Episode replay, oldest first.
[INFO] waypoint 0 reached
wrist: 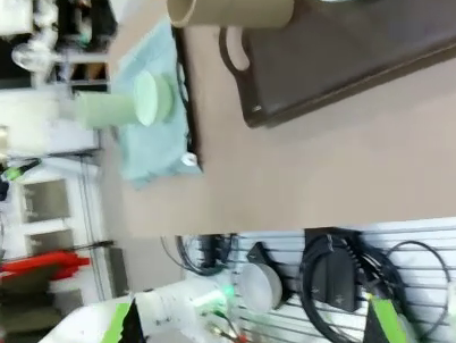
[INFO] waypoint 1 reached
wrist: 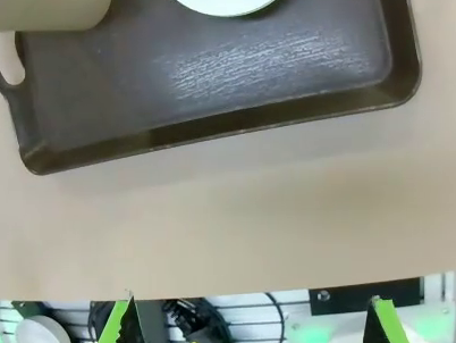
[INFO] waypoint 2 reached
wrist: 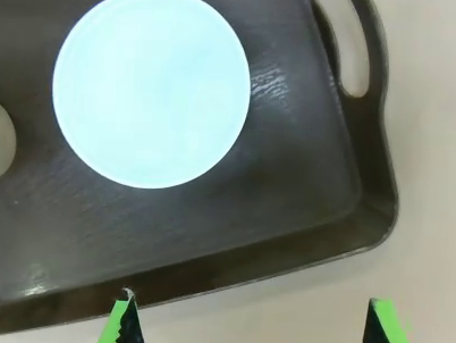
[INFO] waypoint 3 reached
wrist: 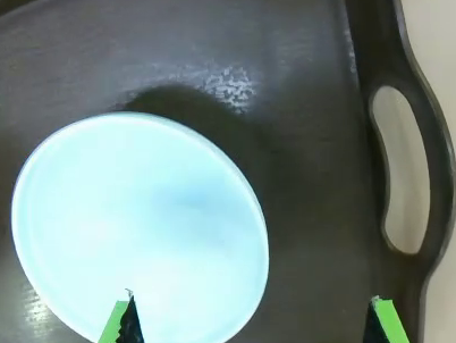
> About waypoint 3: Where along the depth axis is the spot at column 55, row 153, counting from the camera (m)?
0.15 metres
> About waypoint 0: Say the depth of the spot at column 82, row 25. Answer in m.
2.96 metres
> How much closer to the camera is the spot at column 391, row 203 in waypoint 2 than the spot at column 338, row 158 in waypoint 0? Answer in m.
0.25 metres
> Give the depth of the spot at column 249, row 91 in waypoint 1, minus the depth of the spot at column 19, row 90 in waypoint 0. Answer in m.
-3.68 metres
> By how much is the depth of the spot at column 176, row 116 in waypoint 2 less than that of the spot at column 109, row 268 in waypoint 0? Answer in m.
4.15 metres
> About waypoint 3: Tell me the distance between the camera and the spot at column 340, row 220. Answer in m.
0.21 metres
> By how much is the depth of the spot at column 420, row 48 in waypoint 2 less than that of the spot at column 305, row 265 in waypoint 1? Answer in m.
0.12 metres
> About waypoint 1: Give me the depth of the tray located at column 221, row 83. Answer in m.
0.36 metres
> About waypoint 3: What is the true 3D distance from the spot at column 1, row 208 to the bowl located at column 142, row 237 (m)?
0.12 metres
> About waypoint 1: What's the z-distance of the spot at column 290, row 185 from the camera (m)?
0.37 metres
